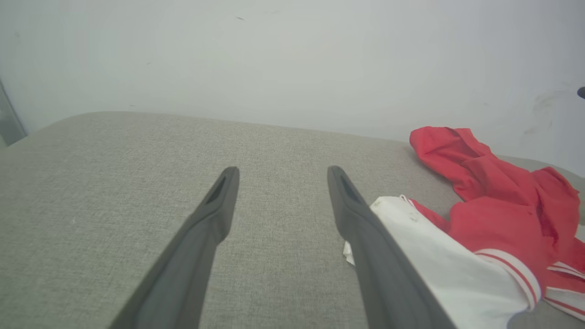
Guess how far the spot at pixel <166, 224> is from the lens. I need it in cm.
roughly 19.9 centimeters
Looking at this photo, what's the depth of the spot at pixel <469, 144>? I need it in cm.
roughly 34.5 centimeters
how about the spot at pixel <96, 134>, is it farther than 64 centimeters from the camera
no
